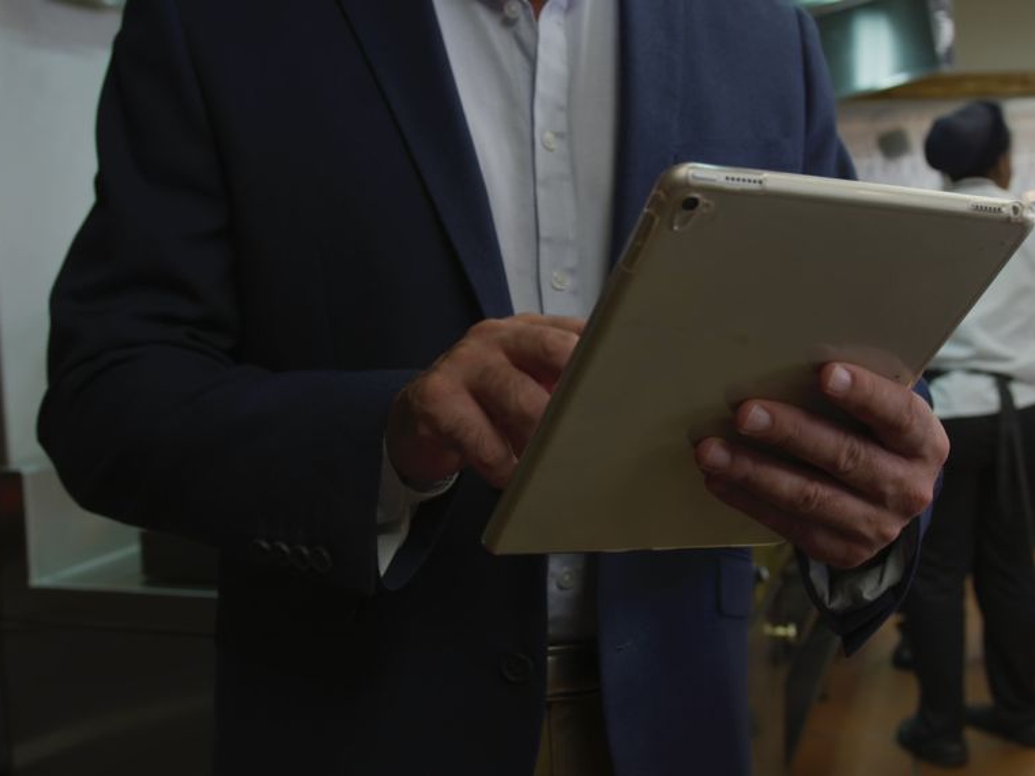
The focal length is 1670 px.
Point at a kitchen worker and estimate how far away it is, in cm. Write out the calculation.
Pixel: (993, 466)
Endpoints: (958, 765), (998, 108)
Size in pixels = sqrt((998 - 958)^2 + (765 - 108)^2) = 658 px
Real size: about 168.7 cm
Depth = focal length * real size / size in pixels = 1670 * 168.7 / 658 = 428.2 cm
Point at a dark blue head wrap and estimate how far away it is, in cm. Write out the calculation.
Pixel: (968, 142)
Endpoints: (929, 164), (1004, 121)
Size in pixels = sqrt((1004 - 929)^2 + (164 - 121)^2) = 86 px
Real size: about 22.1 cm
Depth = focal length * real size / size in pixels = 1670 * 22.1 / 86 = 429.2 cm
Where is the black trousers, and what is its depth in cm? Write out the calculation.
Pixel: (993, 569)
Endpoints: (958, 731), (998, 417)
Size in pixels = sqrt((998 - 958)^2 + (731 - 417)^2) = 317 px
Real size: about 81.4 cm
Depth = focal length * real size / size in pixels = 1670 * 81.4 / 317 = 428.8 cm
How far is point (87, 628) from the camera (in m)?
2.915
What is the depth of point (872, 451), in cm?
195.8
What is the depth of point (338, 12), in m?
2.169
